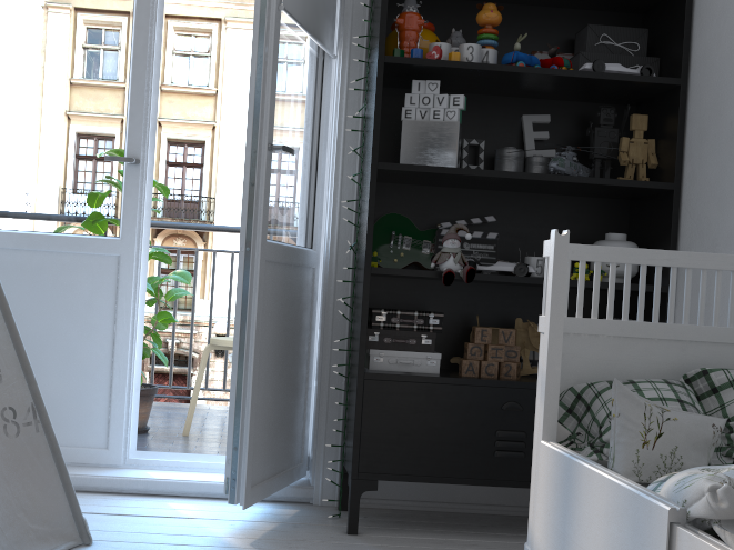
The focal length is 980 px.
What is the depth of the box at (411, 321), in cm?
301.7
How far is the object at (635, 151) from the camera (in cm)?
300.3
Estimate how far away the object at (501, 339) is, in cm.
307.9
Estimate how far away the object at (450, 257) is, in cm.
283.3
